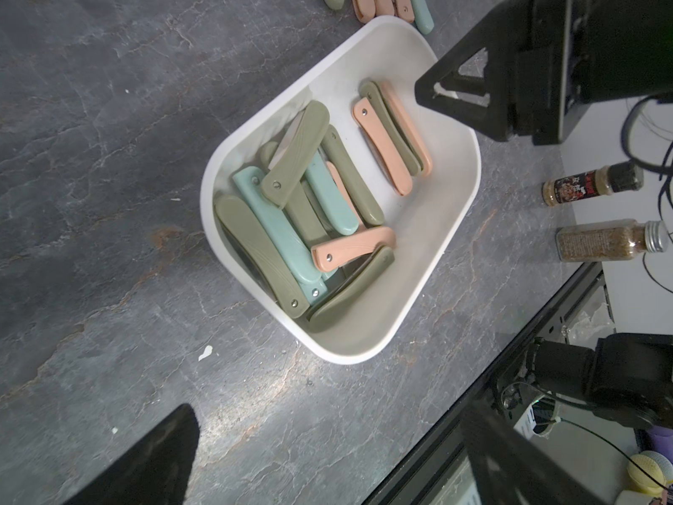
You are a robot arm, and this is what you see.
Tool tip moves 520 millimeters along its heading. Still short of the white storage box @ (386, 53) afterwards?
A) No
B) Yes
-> A
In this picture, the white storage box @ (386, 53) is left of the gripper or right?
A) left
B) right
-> B
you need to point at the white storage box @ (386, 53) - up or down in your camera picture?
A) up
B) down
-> A
